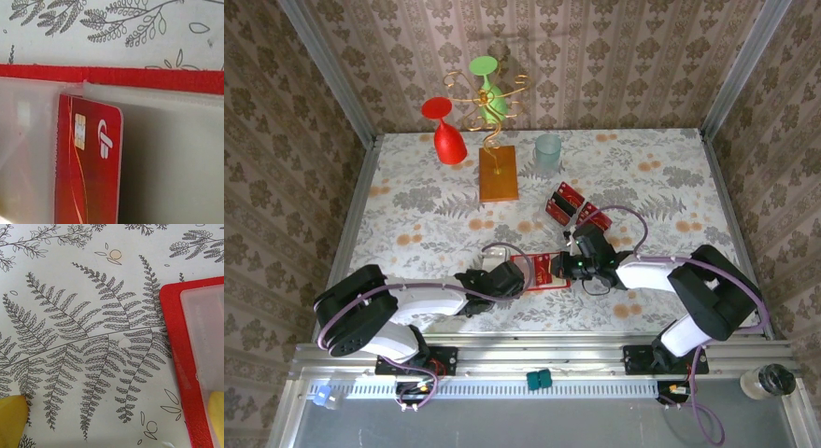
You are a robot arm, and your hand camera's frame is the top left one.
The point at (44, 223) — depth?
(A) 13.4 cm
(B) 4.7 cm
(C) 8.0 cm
(A)
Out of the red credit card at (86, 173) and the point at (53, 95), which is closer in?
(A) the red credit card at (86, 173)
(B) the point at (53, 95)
(A)
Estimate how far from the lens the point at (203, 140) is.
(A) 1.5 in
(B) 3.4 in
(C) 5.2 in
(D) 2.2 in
(B)
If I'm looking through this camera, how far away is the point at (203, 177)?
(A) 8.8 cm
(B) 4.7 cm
(A)
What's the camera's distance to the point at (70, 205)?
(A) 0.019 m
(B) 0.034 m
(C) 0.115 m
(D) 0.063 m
(C)
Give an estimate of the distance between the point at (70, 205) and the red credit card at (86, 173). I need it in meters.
0.018 m.
